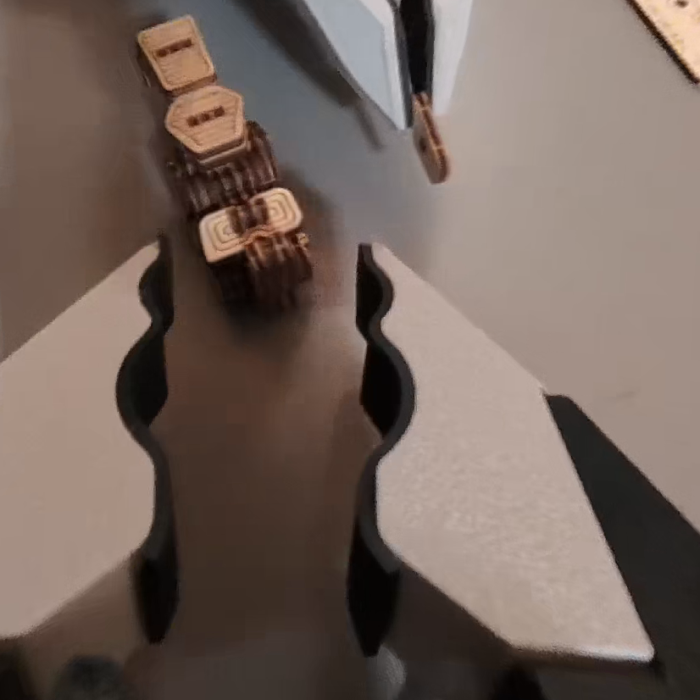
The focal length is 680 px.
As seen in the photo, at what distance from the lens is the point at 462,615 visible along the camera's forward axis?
2.71 inches

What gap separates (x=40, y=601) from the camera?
0.064 metres

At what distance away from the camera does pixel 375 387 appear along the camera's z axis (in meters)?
0.113

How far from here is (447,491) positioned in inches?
3.18

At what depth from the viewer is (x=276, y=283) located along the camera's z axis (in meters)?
0.161

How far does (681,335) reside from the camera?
0.585 ft

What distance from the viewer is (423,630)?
7.4 cm

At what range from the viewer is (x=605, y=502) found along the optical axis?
8.2cm
